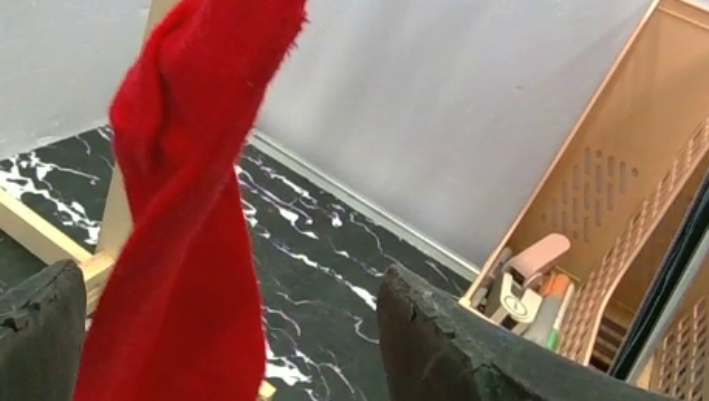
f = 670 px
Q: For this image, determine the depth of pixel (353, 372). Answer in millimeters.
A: Roughly 490 mm from the viewpoint.
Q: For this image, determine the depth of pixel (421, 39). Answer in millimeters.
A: Roughly 681 mm from the viewpoint.
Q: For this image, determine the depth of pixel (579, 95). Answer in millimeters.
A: Roughly 637 mm from the viewpoint.
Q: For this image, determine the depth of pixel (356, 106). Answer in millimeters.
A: Roughly 733 mm from the viewpoint.
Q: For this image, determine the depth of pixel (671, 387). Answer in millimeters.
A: Roughly 559 mm from the viewpoint.
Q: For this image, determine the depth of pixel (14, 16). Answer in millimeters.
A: Roughly 471 mm from the viewpoint.
